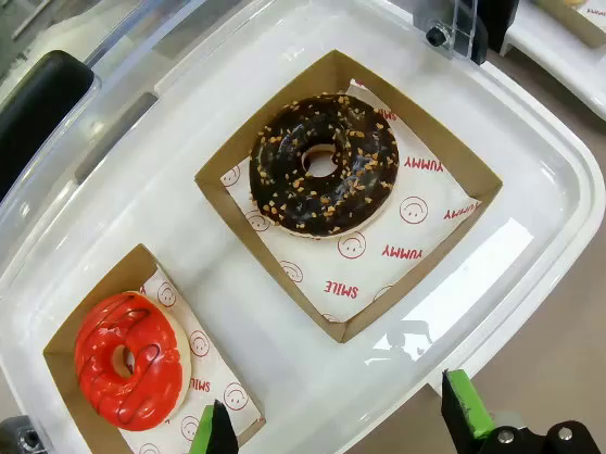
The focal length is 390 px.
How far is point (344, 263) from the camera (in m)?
0.24
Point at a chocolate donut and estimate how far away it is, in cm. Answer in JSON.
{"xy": [318, 206], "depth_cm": 22.0}
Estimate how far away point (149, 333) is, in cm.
23.9
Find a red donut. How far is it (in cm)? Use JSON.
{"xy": [137, 401], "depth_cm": 23.6}
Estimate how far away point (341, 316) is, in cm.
24.0
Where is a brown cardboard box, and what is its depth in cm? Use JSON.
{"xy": [330, 75], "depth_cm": 24.6}
